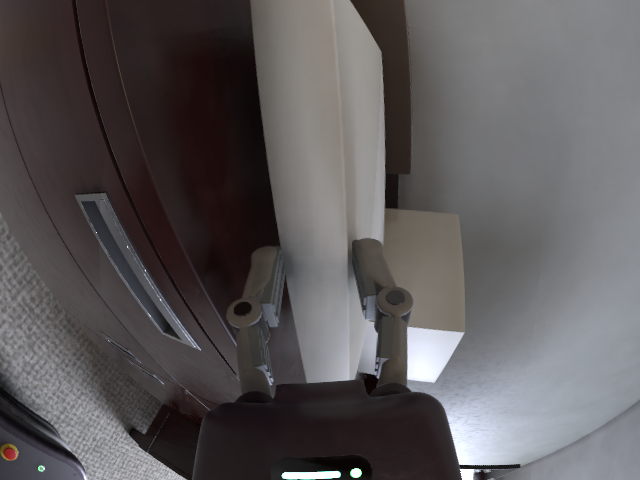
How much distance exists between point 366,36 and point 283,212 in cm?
12.2

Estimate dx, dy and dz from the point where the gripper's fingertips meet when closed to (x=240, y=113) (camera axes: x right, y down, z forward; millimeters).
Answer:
(-38, -75, 4)

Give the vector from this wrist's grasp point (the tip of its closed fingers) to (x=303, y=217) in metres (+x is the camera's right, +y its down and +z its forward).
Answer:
(-0.006, -0.022, -0.008)

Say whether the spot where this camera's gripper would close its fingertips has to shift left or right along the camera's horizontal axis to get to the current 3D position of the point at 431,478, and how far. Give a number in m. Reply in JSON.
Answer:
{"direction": "right", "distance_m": 0.021}

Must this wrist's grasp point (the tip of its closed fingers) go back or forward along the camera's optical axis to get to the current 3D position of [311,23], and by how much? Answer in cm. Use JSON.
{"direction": "back", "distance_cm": 4.6}

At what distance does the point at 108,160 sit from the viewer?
84 millimetres

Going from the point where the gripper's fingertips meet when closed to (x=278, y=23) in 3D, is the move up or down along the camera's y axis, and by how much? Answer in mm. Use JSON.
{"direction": "up", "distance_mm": 87}

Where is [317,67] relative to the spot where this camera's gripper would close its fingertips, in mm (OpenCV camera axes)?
(0, -70, -39)

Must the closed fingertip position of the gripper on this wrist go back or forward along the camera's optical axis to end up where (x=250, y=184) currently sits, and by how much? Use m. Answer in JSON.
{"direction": "forward", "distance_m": 0.021}

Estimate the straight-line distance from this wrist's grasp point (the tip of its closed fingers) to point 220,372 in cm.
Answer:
13.0

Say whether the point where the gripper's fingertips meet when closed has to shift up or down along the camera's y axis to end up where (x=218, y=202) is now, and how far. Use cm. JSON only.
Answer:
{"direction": "up", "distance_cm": 3.0}

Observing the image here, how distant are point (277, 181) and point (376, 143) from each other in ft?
0.393

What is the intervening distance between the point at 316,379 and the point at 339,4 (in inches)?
7.83

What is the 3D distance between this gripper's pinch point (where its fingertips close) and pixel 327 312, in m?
0.026

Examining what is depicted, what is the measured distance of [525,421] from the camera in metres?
1.040

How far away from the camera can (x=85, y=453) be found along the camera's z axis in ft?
1.776

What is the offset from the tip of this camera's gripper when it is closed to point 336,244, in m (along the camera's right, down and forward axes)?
(0.007, -0.011, -0.007)

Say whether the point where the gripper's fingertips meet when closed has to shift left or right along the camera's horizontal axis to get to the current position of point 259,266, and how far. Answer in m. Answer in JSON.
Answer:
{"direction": "left", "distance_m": 0.024}

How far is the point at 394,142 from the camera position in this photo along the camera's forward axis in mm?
321

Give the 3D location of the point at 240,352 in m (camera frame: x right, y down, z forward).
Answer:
(-0.025, 0.035, 0.081)
